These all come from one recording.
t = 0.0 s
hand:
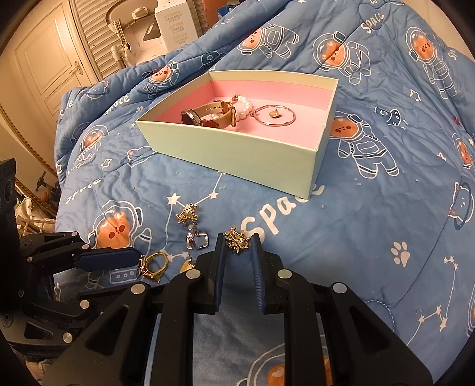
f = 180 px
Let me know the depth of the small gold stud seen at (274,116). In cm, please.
20.8 cm
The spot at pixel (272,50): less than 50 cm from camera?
yes
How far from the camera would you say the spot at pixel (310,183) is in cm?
11.8 cm
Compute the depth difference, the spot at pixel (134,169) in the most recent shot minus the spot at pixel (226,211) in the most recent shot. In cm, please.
5.4 cm
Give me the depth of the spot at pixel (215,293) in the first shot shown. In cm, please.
7.1 cm
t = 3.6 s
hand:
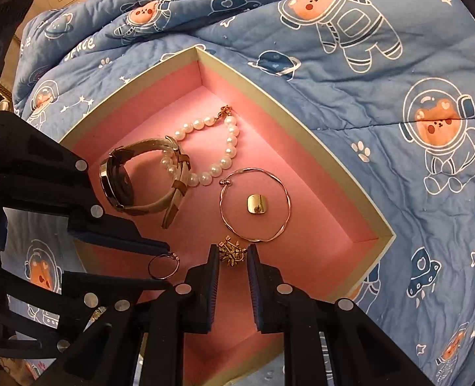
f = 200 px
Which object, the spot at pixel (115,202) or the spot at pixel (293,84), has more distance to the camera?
the spot at pixel (293,84)
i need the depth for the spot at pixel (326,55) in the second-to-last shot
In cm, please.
21.4 cm
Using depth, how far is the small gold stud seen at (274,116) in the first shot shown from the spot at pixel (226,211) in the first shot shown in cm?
13.7 cm
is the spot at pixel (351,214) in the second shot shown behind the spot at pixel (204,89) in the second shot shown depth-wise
no
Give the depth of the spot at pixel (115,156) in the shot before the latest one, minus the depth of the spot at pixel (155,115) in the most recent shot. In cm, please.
5.5 cm
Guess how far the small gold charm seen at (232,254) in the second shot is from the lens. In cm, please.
12.8 cm
